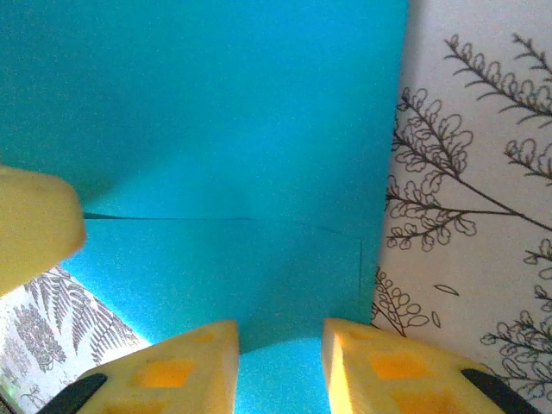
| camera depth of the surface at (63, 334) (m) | 0.202 |
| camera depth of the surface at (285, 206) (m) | 0.088 |
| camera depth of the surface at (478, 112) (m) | 0.062 |
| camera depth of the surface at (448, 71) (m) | 0.063 |
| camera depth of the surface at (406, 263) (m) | 0.076 |
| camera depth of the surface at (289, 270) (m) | 0.092 |
